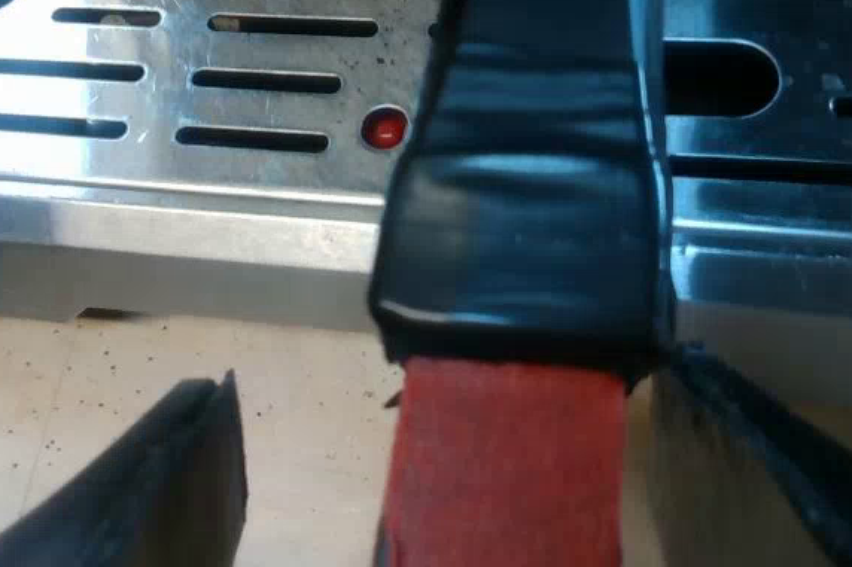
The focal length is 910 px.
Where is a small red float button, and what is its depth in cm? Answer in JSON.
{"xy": [383, 128], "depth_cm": 21.0}
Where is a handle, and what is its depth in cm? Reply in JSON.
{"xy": [535, 151], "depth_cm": 8.6}
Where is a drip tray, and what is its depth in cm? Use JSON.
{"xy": [155, 31], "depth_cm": 23.1}
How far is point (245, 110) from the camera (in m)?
0.22
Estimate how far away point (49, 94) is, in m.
0.23
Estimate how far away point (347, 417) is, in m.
0.24
